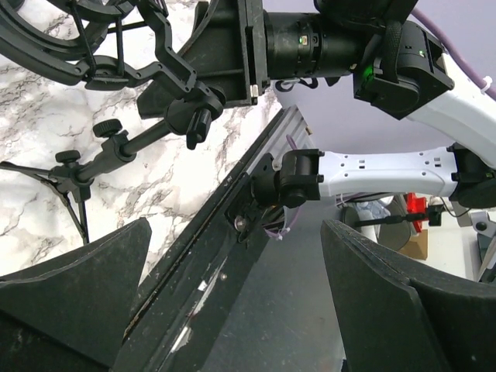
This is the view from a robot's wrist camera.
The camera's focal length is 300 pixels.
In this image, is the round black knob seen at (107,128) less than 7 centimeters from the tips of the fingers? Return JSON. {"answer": false}
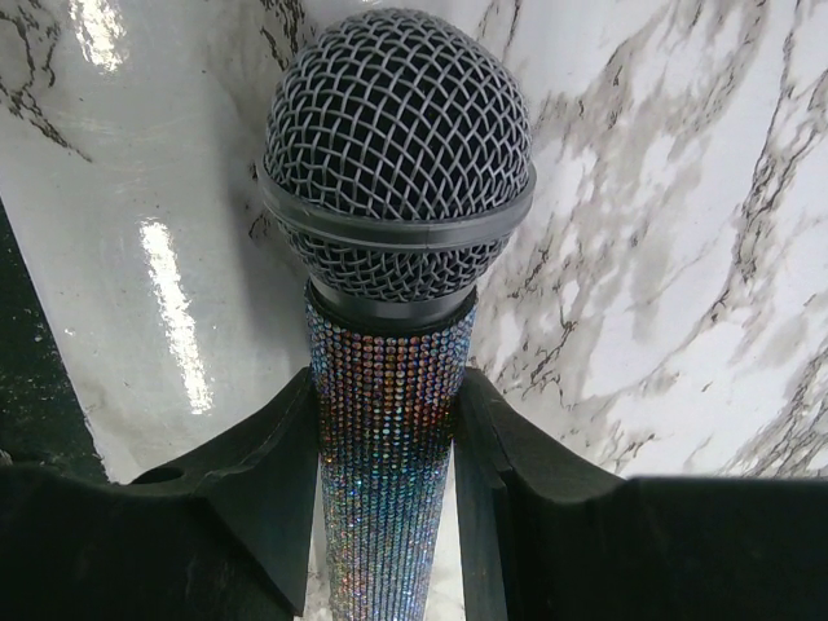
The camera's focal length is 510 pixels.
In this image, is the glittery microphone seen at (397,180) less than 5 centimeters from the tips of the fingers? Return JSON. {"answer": false}
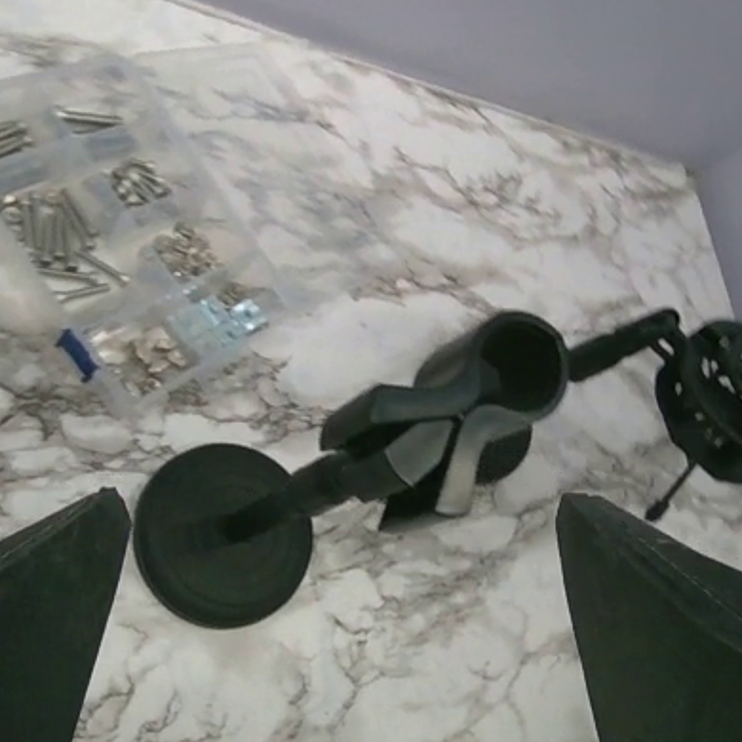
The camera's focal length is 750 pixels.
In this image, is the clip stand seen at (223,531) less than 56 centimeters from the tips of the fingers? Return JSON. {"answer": true}
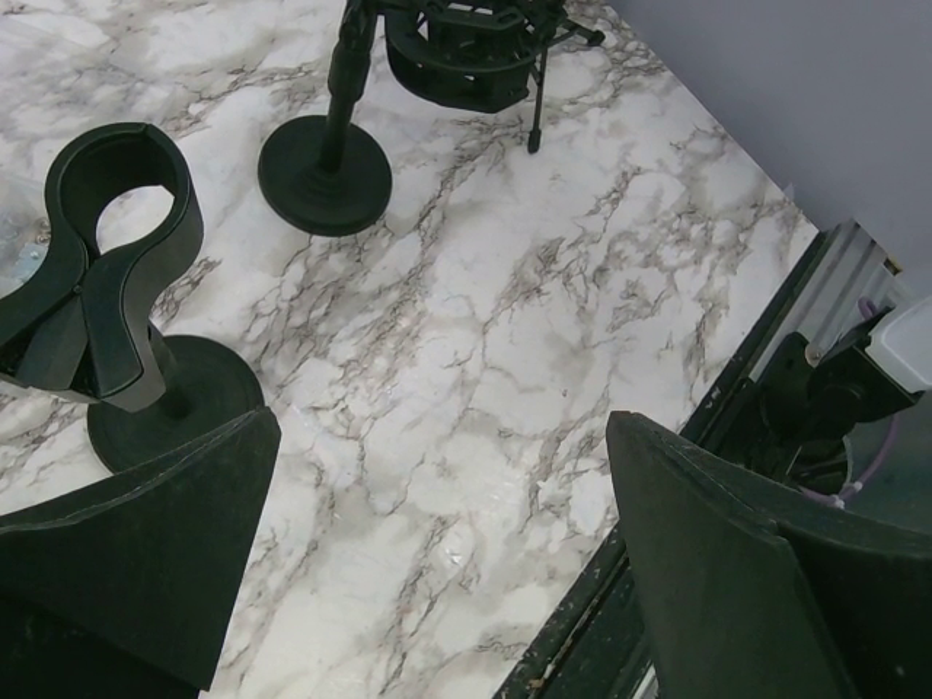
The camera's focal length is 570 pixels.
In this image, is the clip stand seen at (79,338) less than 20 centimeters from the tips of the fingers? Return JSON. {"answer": true}
